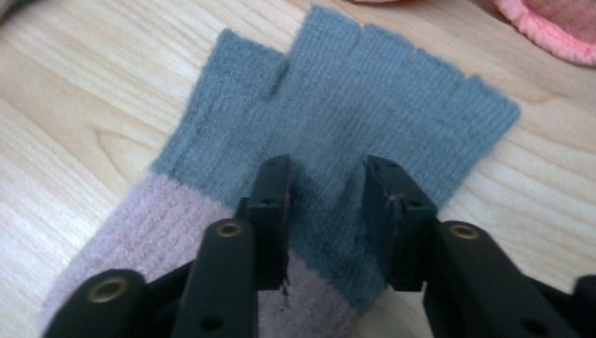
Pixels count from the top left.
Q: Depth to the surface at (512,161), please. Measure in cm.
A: 12.5 cm
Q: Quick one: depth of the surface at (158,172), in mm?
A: 116 mm
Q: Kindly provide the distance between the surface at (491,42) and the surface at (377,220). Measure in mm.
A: 119 mm
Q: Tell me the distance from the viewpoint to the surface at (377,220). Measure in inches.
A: 3.2 in
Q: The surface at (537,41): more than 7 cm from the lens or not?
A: yes
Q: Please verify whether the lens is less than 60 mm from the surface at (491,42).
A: no
